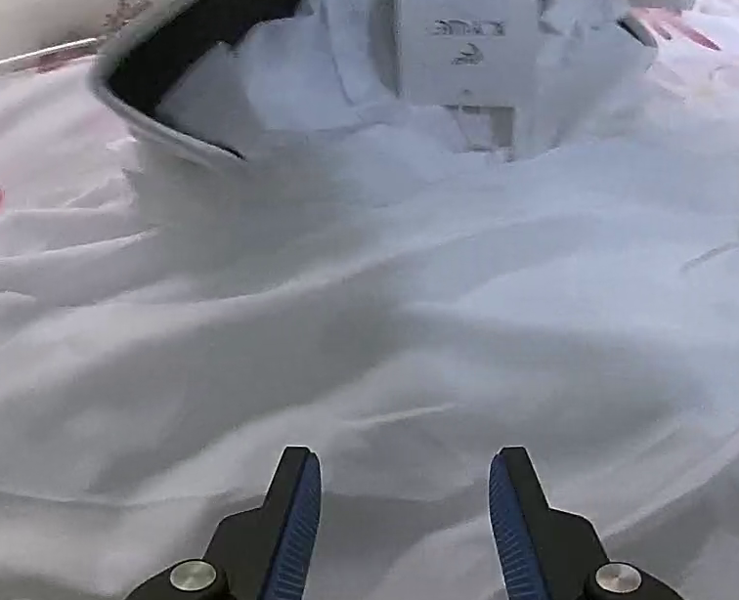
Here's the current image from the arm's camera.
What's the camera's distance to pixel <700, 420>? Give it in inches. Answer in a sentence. Looking through the camera, pixel <700, 420> is about 7.1 inches away.
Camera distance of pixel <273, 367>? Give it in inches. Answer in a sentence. Judging by eye, pixel <273, 367> is 6.9 inches from the camera.
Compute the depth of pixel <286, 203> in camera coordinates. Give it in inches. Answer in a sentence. From the viewpoint of this photo, pixel <286, 203> is 8.7 inches away.
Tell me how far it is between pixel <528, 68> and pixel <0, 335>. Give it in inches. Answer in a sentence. Measured point to point, pixel <528, 68> and pixel <0, 335> are 9.6 inches apart.
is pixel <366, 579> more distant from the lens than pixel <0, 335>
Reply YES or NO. NO
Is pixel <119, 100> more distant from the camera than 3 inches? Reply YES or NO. YES
